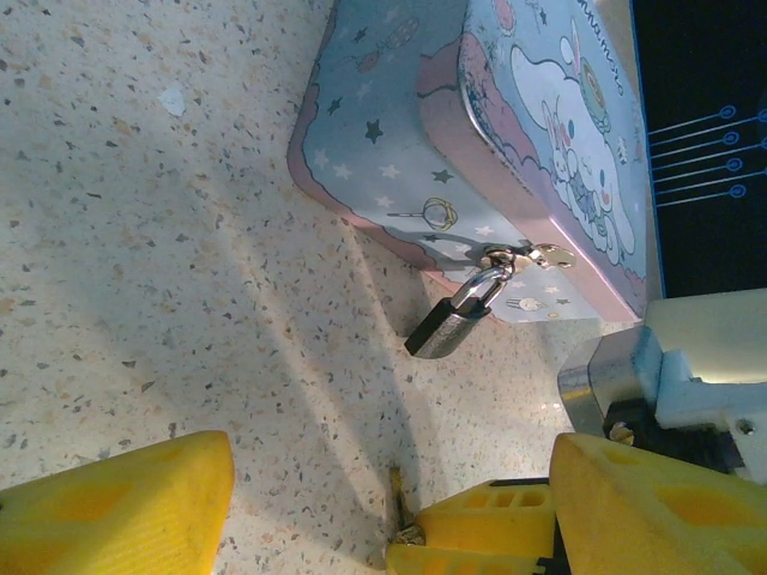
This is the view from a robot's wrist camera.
Depth reading at the pale blue cartoon-printed rectangular tin at (464, 126)? 12.0 centimetres
Longest side of the padlock at (457, 314) — how long? 5.2 centimetres
What's the as-the-crow-flies distance from the padlock at (457, 314) to the pale blue cartoon-printed rectangular tin at (464, 126)? 8.7 centimetres
Could you estimate how far the padlock at (457, 314) is from the camera? 18.9 centimetres
